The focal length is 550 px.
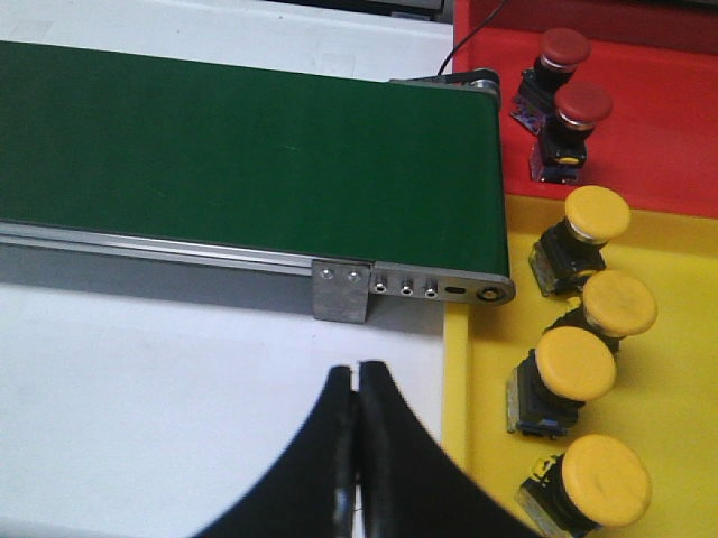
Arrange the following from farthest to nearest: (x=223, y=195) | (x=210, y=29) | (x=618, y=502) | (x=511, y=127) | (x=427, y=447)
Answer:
1. (x=210, y=29)
2. (x=511, y=127)
3. (x=223, y=195)
4. (x=618, y=502)
5. (x=427, y=447)

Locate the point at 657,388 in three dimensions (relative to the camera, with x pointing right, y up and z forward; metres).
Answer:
(0.188, -0.082, 0.346)

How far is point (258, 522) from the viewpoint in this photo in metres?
0.063

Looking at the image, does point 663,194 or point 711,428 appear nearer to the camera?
point 711,428

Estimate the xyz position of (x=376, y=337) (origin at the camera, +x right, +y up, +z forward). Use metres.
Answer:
(0.014, -0.053, 0.357)

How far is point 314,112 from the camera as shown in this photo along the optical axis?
1.197 feet

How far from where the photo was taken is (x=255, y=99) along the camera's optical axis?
36.8 centimetres

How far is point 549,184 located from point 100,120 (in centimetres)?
30.3

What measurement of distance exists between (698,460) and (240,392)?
27.0 cm

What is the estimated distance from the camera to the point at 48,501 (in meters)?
0.293

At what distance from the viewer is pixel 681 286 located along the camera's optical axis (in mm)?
390

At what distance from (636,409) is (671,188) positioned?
194mm

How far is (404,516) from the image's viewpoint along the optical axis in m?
0.064

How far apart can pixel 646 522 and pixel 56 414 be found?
335 millimetres

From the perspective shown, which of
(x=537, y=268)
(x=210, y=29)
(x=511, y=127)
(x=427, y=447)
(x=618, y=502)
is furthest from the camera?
(x=210, y=29)

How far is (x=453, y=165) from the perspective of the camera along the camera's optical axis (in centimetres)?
34.8

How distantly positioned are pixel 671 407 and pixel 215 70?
0.365 m

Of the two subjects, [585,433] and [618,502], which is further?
[585,433]

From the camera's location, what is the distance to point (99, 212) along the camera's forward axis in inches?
12.27

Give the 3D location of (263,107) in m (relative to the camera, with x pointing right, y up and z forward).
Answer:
(-0.061, 0.098, 0.365)

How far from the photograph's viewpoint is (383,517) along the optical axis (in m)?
0.065

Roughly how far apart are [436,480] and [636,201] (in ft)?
1.230

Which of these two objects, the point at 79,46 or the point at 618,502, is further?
the point at 79,46
